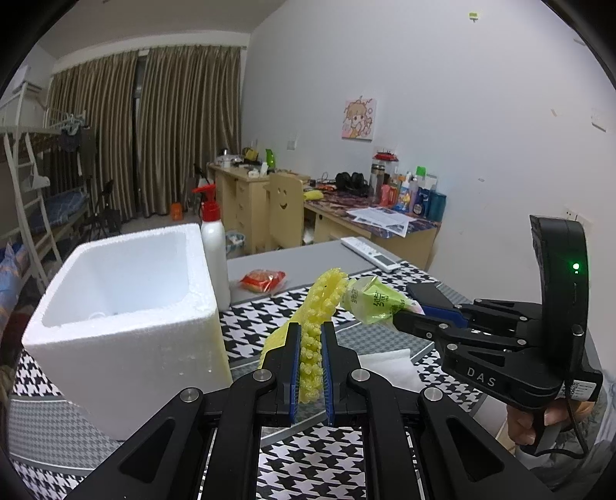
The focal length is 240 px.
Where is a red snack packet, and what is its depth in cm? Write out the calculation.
Pixel: (260, 280)
Edges: (241, 279), (281, 283)
Span in the image = sqrt((281 - 241)^2 + (283 - 279)^2) = 40 px
Physical span ≈ 7.6 cm
Distance = focal length * physical span / span in the image = 240 * 7.6 / 40 = 45.6 cm
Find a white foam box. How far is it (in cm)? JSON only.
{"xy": [123, 330], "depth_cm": 10.6}
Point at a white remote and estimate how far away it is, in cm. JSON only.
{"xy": [370, 254], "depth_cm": 58.0}
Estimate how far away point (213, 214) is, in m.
0.314
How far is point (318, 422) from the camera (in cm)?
22.2
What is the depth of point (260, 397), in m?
0.071
